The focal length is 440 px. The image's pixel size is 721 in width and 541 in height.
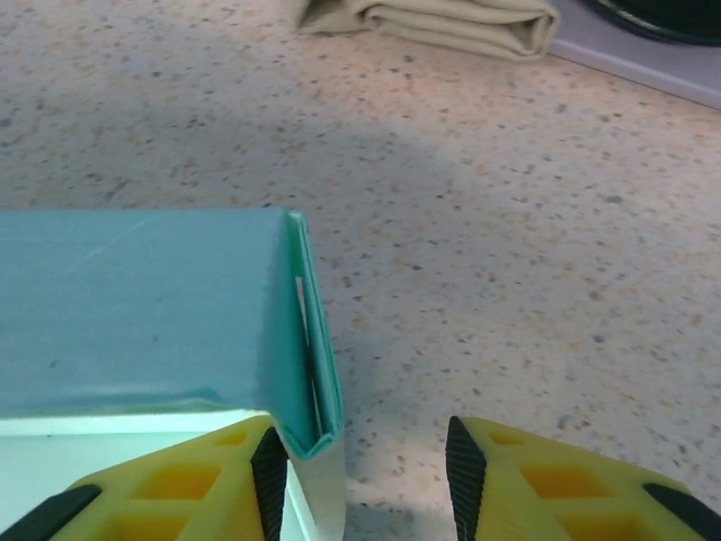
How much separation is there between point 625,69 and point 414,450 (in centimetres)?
18.8

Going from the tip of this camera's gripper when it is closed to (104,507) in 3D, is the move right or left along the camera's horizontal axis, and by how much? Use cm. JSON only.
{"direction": "left", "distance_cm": 3.6}

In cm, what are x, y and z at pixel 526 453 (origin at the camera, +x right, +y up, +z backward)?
(2.7, -2.9, -7.2)

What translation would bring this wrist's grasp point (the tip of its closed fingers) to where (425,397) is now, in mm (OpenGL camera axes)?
(22, -11, -73)

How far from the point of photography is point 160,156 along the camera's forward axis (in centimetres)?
18.0

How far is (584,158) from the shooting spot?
7.54 inches

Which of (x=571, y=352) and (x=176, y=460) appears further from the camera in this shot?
(x=571, y=352)

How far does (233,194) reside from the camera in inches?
7.01

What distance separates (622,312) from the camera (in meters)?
0.178

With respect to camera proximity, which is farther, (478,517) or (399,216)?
(399,216)

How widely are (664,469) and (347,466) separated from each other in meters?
0.120

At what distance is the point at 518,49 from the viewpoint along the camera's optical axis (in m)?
0.176

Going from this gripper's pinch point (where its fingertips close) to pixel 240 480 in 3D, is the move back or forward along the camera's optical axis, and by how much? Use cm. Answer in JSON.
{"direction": "back", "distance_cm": 2.9}

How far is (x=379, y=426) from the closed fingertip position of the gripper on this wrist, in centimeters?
7.3

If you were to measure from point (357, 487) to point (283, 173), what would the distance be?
124 mm

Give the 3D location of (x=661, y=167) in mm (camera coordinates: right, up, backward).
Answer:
(133, 48, -193)

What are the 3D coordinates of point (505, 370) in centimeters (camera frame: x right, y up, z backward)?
(5.5, -3.7, -17.0)

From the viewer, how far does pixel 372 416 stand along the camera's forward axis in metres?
0.163

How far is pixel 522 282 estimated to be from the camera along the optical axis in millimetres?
178

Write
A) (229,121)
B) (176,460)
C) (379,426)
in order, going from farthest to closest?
(229,121), (379,426), (176,460)

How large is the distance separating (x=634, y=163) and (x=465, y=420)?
0.166 m

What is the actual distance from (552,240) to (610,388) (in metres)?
0.062

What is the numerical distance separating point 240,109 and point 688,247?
199mm

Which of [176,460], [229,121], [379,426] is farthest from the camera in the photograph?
[229,121]

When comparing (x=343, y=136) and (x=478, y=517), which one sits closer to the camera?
(x=478, y=517)

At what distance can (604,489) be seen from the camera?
6.2 centimetres

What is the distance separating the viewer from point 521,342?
172mm
